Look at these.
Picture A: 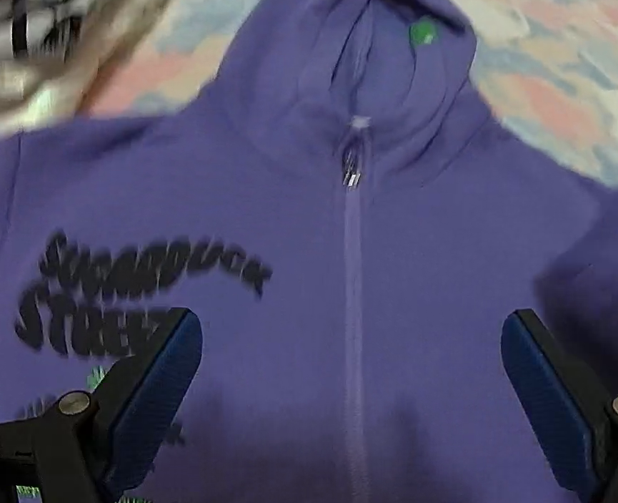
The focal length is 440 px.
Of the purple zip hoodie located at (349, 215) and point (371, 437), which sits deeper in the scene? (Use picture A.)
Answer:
purple zip hoodie located at (349, 215)
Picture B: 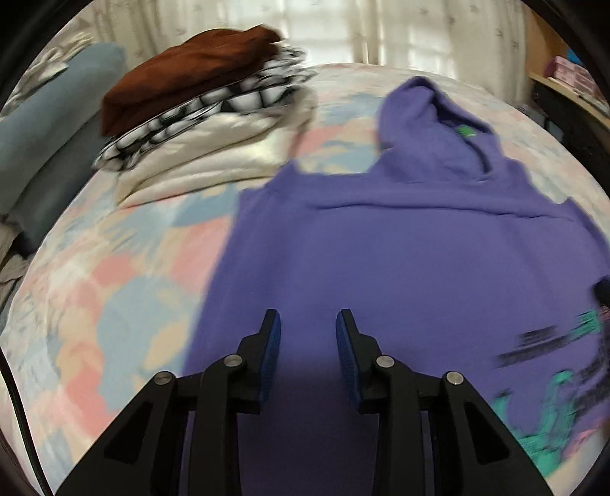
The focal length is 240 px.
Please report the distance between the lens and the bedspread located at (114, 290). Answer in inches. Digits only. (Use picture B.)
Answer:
6.5
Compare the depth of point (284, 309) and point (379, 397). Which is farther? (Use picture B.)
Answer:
point (284, 309)
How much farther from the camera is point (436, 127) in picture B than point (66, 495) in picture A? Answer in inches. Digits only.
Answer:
8.7
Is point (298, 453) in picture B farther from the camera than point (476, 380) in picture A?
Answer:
no
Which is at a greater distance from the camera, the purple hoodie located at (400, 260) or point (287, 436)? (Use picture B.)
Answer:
purple hoodie located at (400, 260)
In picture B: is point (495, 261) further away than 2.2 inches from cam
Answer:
yes
